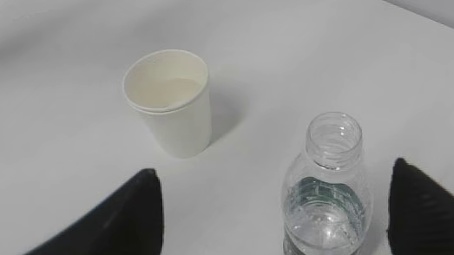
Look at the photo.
true width of the cup = 6.6 cm.
foreground pick, the cup vs the bottle = The bottle.
the cup real-world length = 10.0 cm.
